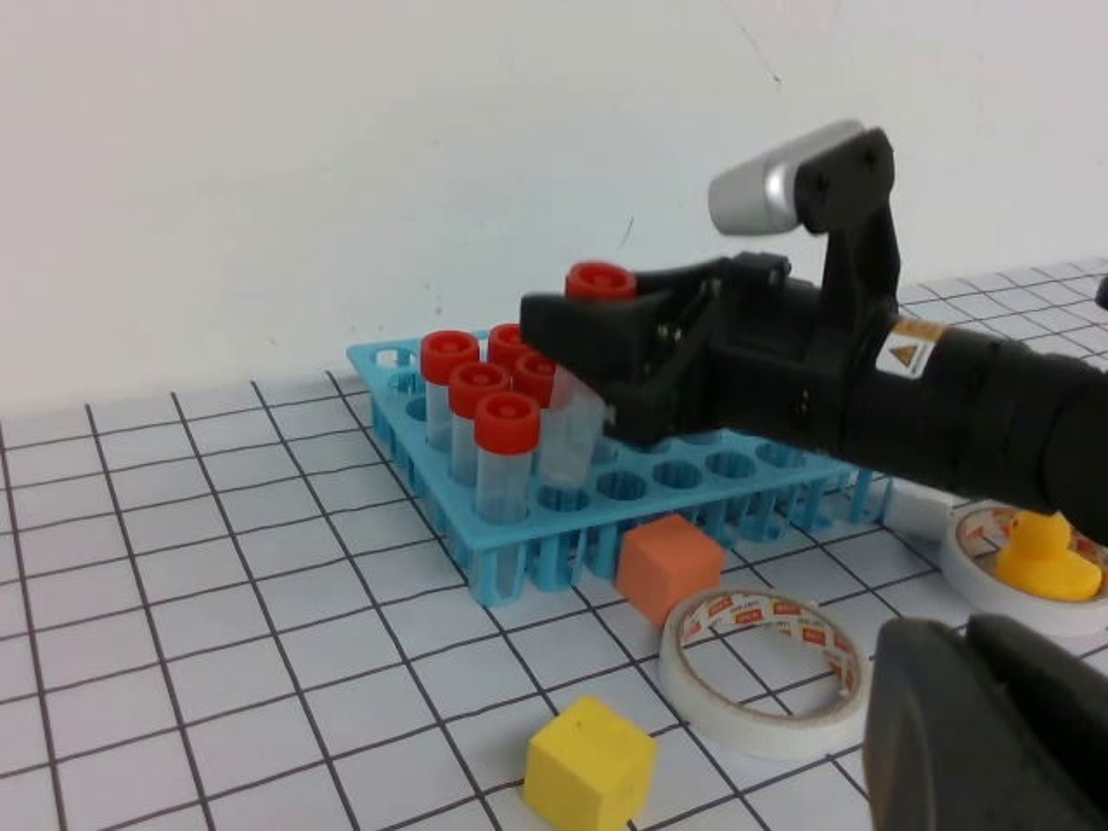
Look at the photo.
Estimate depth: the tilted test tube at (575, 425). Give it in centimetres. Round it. ~47 cm.
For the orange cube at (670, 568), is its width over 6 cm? No.
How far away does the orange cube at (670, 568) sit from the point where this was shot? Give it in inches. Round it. ~19 in.
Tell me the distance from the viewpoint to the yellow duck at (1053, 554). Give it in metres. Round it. ~0.53 m.
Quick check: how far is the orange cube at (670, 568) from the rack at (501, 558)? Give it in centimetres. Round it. ~8 cm.
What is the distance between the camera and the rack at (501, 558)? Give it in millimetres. ~488 mm.
